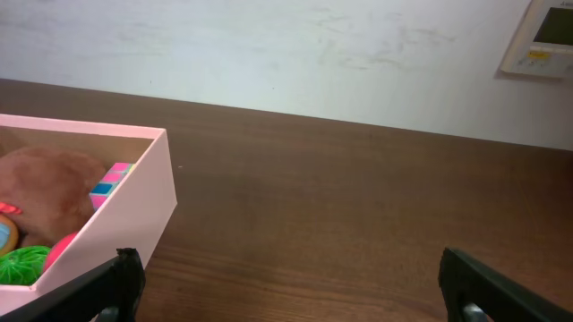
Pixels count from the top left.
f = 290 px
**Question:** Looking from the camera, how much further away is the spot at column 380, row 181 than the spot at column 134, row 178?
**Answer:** 7 inches

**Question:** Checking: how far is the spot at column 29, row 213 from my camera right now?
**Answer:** 10 inches

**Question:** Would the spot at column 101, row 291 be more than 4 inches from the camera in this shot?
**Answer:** no

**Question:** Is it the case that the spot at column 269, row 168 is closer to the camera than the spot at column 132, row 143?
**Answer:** no

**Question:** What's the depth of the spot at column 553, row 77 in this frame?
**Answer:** 21 inches

